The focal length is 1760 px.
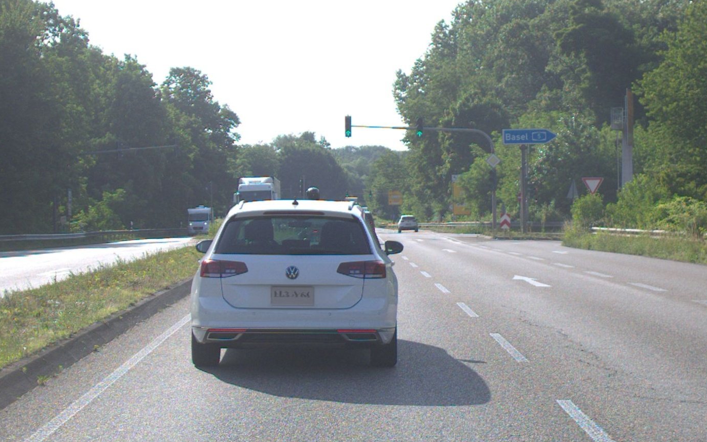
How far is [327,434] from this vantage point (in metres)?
11.3

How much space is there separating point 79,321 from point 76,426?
649cm

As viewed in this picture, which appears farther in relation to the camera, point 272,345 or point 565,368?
point 565,368

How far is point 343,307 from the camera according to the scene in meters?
13.9

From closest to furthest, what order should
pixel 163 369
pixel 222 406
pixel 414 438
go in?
pixel 414 438 < pixel 222 406 < pixel 163 369

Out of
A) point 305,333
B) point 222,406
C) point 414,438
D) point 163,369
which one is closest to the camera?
point 414,438

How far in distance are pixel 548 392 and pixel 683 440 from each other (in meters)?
2.69

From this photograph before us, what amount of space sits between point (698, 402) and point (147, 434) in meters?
4.24

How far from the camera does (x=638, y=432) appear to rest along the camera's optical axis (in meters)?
11.5

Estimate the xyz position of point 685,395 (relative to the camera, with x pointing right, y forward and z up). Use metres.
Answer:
(2.57, 13.64, -1.34)

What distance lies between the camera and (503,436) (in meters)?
11.2

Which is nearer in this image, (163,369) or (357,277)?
(357,277)

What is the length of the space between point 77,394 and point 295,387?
5.66 feet

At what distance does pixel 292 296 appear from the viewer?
45.6 feet

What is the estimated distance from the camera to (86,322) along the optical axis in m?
17.9

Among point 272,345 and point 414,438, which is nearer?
point 414,438

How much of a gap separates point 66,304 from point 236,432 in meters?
9.74

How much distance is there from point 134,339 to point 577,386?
5.65 metres

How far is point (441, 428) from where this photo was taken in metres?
11.6

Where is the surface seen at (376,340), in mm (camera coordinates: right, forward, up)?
(179, 13849, -933)

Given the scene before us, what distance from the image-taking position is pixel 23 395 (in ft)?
42.2

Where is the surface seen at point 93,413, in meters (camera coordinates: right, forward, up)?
(-1.80, 12.23, -1.33)

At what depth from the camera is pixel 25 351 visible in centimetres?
1468
